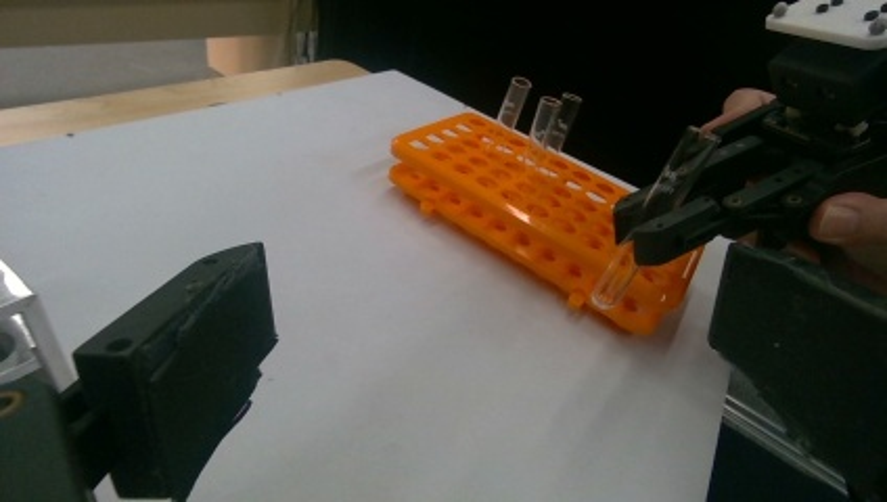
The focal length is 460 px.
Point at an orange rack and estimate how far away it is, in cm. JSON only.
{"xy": [519, 195], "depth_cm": 34.3}
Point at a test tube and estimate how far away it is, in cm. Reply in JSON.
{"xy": [697, 143], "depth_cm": 21.1}
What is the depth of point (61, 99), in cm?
165.5
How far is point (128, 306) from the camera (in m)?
0.25
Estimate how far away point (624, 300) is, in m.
0.31
